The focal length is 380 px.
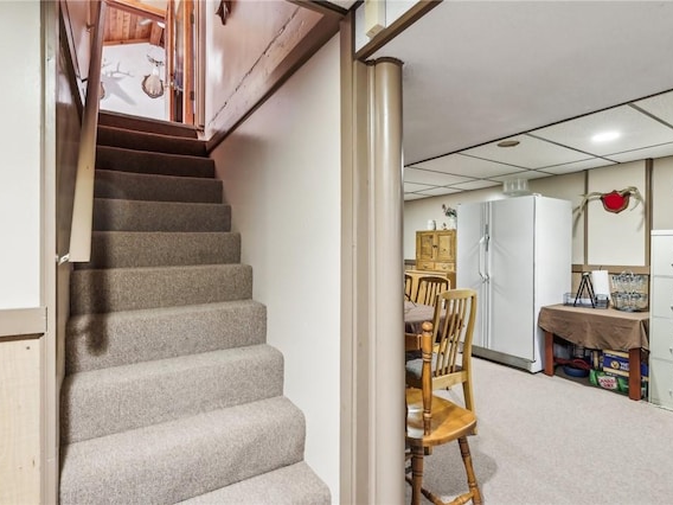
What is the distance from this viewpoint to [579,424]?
2686 millimetres

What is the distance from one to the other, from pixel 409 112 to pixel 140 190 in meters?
1.91

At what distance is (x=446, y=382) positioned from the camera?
2.15 meters

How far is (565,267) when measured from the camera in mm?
4010

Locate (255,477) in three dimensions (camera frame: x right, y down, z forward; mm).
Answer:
(-326, 904, 1556)

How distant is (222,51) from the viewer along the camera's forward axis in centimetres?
335

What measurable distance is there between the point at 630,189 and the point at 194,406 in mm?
4130

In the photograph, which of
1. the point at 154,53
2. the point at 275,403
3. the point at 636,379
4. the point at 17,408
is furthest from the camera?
the point at 154,53

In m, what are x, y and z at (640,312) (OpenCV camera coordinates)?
(2.69, 0.53, 3.32)

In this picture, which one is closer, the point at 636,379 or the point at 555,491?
the point at 555,491

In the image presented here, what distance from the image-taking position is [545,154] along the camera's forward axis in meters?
3.21

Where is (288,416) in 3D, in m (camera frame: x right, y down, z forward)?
(-0.20, 0.70, 1.65)

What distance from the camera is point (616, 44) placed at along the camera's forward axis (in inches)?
49.7

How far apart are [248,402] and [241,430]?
0.75 feet

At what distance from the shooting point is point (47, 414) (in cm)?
108

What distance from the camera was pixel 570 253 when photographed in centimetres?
407

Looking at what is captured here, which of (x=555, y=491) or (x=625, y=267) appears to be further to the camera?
(x=625, y=267)

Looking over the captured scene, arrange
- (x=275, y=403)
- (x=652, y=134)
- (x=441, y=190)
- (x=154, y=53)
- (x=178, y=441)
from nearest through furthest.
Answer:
(x=178, y=441) < (x=275, y=403) < (x=652, y=134) < (x=441, y=190) < (x=154, y=53)

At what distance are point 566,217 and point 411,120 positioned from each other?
9.19ft

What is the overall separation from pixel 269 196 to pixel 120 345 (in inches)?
38.9

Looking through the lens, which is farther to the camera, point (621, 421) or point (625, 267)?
point (625, 267)

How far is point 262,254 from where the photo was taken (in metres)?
2.14

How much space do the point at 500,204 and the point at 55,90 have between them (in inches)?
153
